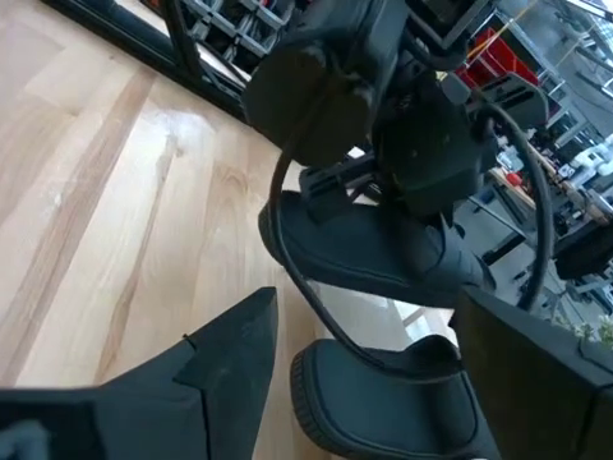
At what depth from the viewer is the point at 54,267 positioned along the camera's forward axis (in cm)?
28.8

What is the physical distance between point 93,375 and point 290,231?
154 millimetres

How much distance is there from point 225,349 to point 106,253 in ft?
0.942

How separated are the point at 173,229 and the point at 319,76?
25.3cm

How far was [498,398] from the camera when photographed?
81mm

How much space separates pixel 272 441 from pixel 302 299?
0.153 meters

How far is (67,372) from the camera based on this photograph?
9.84 inches

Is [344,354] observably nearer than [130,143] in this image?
Yes

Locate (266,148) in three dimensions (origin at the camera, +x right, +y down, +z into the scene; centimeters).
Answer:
(-5.8, -11.8, 60.4)

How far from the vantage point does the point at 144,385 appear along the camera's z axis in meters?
0.059

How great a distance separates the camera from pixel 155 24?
56.9 centimetres

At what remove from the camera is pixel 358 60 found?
16.7cm

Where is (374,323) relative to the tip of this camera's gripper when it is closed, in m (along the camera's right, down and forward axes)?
(0.052, 0.073, 0.294)

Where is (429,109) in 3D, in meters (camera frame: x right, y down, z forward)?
(0.076, -0.074, 0.250)

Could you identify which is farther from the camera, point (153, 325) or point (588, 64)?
point (588, 64)

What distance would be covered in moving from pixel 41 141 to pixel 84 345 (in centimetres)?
19.0

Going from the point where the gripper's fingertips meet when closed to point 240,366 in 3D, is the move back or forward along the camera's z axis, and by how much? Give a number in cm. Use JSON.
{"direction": "back", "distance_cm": 3.4}

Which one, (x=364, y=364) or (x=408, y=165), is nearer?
(x=408, y=165)

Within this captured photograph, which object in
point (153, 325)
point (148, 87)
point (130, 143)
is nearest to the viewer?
point (153, 325)

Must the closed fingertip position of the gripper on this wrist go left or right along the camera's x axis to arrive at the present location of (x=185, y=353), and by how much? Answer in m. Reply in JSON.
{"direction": "left", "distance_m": 0.036}

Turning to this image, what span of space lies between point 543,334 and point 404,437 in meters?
0.248

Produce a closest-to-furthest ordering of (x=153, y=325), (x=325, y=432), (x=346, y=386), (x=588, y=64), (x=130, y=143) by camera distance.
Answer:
1. (x=325, y=432)
2. (x=346, y=386)
3. (x=153, y=325)
4. (x=130, y=143)
5. (x=588, y=64)

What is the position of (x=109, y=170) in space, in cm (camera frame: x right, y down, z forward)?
(-17.9, -5.4, 38.1)

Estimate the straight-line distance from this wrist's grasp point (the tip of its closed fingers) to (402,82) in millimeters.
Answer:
178

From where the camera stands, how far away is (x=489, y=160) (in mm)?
240

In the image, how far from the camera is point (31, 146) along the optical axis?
343mm

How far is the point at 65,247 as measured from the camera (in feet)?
0.996
